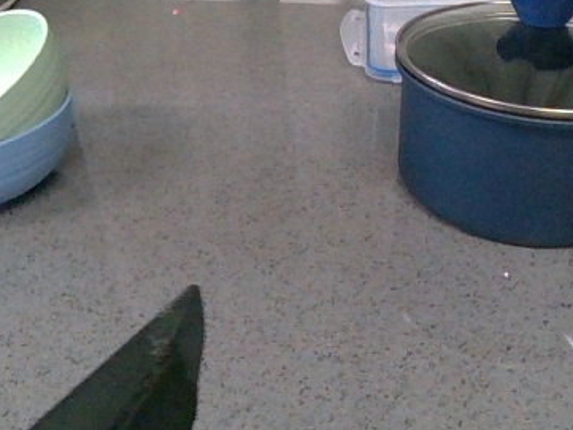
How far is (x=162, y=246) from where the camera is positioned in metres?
0.371

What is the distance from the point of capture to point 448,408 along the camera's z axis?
0.885 ft

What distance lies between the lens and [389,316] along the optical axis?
0.316m

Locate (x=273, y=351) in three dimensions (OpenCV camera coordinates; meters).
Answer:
(-0.005, 0.063, 0.301)

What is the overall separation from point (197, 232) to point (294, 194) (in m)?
0.067

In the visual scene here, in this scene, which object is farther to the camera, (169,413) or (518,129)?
(518,129)

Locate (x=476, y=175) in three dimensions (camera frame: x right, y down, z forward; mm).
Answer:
(104, -22, 336)

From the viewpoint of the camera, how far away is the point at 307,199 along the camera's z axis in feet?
1.321

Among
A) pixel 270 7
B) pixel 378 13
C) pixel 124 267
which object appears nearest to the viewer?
pixel 124 267

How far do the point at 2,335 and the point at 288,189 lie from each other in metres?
0.181

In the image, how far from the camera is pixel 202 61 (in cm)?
60.1

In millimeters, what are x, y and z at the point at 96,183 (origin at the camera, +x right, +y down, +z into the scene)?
(-125, -22, 429)

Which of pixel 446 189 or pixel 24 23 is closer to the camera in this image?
pixel 446 189

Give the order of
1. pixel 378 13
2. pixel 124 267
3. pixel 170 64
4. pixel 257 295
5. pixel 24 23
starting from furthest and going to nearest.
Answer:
pixel 170 64
pixel 378 13
pixel 24 23
pixel 124 267
pixel 257 295

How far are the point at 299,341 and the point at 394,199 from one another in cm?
13.1

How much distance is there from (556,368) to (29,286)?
0.268 m

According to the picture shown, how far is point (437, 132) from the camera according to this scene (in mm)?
344

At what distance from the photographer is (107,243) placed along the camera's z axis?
1.232ft

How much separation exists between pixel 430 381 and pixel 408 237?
104 millimetres

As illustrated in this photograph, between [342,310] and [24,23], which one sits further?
[24,23]

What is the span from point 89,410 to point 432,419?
0.713 feet

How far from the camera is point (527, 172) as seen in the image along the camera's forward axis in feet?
1.047

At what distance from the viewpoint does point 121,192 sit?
418 millimetres
